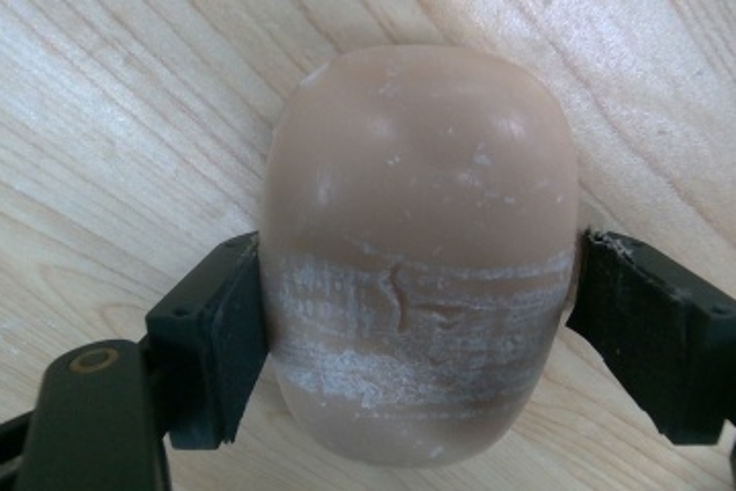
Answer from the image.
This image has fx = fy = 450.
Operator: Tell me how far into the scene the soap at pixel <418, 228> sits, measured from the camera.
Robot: It's 6.8 centimeters away.
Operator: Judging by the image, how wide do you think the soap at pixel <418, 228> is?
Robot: Probably around 5.5 centimeters.
